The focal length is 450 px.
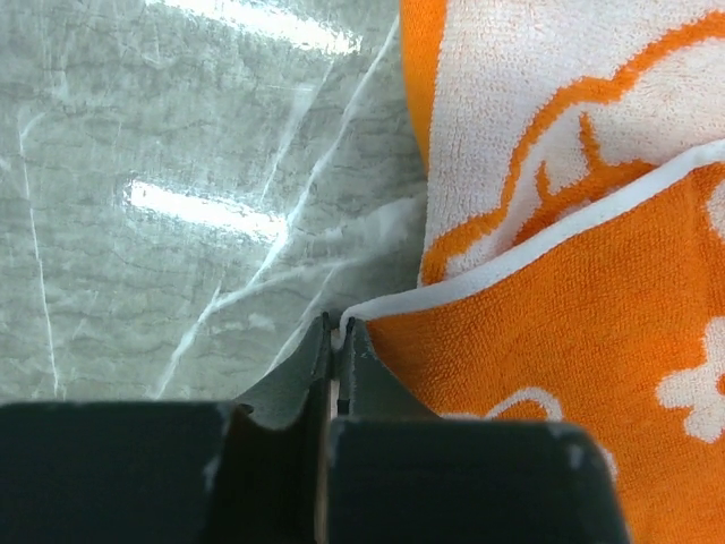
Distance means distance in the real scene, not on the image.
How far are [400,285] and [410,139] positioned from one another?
4.6 cm

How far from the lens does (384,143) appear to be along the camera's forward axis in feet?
0.428

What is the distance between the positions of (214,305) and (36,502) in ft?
0.404

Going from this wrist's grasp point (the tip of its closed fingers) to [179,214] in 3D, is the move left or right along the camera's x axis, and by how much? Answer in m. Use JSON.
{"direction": "left", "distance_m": 0.051}

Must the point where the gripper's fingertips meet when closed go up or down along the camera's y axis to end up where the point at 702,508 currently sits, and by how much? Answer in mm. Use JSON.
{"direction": "down", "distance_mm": 70}

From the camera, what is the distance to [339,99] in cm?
12.6

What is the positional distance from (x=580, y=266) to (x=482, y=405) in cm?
5.4

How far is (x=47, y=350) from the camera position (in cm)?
15.6

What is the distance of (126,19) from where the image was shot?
0.389ft

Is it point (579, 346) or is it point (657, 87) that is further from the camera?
point (579, 346)

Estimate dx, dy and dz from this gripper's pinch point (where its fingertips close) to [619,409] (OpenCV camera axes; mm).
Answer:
(95, 29, 2)

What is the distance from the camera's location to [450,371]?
141mm

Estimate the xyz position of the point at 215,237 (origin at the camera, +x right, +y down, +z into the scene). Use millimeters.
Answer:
(-46, -12, 141)

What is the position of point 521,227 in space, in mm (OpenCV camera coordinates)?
(48, -14, 133)

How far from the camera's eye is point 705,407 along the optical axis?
0.496 ft

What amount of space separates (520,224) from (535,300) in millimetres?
24

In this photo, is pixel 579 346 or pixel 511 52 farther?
pixel 579 346

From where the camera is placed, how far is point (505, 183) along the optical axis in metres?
0.127

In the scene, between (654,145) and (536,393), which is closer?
(654,145)

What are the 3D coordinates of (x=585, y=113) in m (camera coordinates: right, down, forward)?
(0.062, -0.045, 0.122)

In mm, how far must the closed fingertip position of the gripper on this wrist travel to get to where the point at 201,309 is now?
49

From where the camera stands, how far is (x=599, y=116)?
12.2 cm

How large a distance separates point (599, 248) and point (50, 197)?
168 millimetres

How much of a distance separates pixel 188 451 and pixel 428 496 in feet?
0.057

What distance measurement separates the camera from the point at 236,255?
0.143 m
